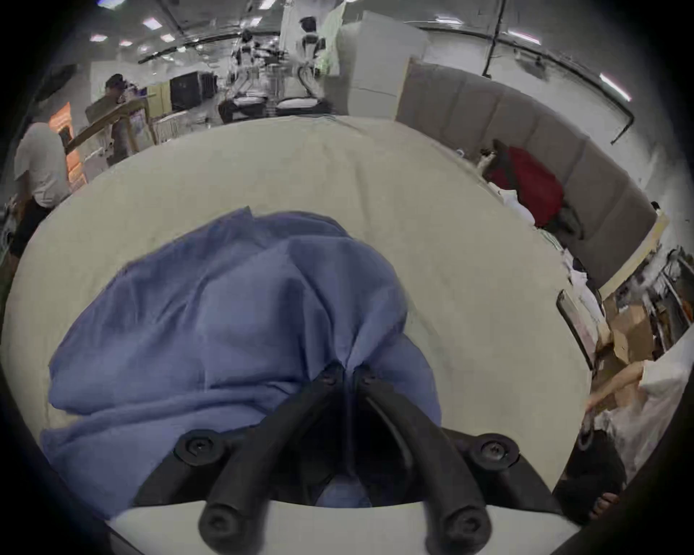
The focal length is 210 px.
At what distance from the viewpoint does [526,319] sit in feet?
0.662

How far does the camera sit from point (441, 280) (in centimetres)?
21.3

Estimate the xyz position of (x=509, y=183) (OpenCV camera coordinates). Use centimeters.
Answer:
(44.6, -26.1, 41.2)

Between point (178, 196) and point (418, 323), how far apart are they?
0.377 meters

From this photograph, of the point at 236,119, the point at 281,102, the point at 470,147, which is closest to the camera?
the point at 470,147

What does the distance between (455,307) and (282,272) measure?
17.1 centimetres

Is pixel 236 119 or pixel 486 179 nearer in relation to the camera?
pixel 486 179

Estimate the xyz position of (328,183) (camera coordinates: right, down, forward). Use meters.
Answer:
(-0.029, -0.148, 0.297)

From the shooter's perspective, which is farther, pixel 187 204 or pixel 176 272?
pixel 187 204

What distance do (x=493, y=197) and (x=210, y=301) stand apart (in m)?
0.599

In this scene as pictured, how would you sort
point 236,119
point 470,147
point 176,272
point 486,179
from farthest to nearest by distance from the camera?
point 236,119 > point 470,147 > point 486,179 > point 176,272

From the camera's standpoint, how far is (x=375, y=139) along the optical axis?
0.504 meters

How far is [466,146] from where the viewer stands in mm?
577

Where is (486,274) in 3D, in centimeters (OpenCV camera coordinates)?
(18.5, -0.4, 23.5)

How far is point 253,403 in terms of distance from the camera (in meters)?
0.105

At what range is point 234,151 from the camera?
0.351 meters

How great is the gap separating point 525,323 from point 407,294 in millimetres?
177

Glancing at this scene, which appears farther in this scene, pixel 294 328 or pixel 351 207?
pixel 351 207

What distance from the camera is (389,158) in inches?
16.44

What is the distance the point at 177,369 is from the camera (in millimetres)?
104

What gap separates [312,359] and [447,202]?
349mm

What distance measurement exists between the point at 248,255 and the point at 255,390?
10.3 cm

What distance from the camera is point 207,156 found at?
12.99 inches
